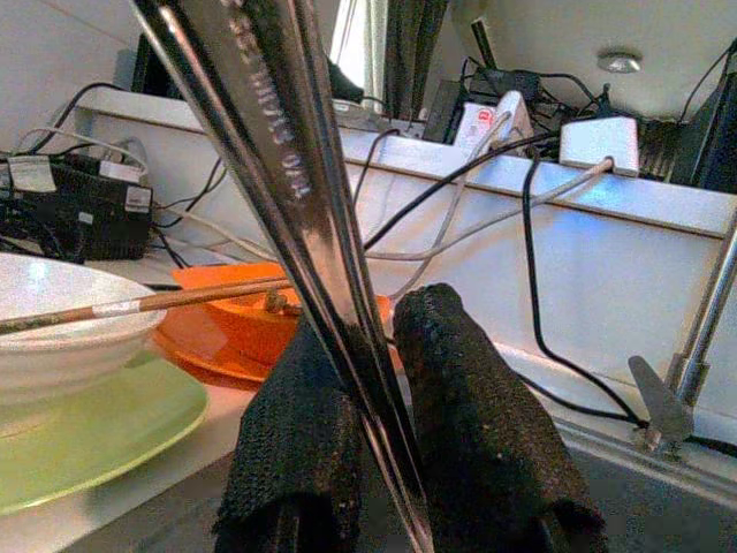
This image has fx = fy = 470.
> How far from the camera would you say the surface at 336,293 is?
Approximately 6.1 cm.
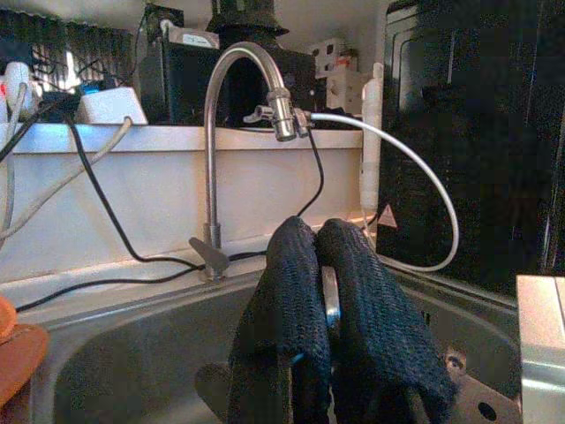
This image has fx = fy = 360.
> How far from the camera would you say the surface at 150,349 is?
Approximately 46.5 cm.
